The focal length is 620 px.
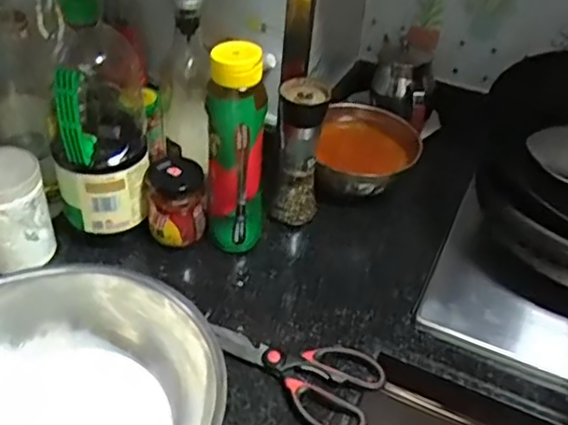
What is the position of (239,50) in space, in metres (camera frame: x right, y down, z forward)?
(-0.045, -0.165, 0.641)

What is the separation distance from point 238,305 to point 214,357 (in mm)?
191

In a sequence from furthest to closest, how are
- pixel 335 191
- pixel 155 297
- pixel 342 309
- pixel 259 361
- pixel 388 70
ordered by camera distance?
pixel 388 70
pixel 335 191
pixel 342 309
pixel 259 361
pixel 155 297

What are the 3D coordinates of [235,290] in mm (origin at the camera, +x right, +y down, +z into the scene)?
(-55, 89, 713)

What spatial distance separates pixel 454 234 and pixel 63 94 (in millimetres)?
474

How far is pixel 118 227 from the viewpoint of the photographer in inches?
29.27

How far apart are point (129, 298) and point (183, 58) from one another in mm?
282

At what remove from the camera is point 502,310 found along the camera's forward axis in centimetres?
71.3

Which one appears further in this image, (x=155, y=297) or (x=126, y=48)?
(x=126, y=48)

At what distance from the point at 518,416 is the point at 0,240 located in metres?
0.577

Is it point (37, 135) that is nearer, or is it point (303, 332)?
point (303, 332)

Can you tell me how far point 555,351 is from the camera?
26.04 inches

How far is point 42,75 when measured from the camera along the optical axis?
712mm

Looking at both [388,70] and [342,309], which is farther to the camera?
[388,70]

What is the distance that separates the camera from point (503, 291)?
2.400 feet

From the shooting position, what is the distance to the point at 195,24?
681mm

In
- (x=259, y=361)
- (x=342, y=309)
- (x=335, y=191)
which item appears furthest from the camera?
(x=335, y=191)

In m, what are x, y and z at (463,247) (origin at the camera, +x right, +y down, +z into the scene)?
(0.221, 0.044, 0.762)

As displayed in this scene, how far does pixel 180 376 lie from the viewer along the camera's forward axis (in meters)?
0.547

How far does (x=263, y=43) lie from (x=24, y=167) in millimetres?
357

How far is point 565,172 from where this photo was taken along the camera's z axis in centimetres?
79.4

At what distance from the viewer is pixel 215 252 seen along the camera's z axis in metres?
0.772

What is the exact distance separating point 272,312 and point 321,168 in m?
0.203
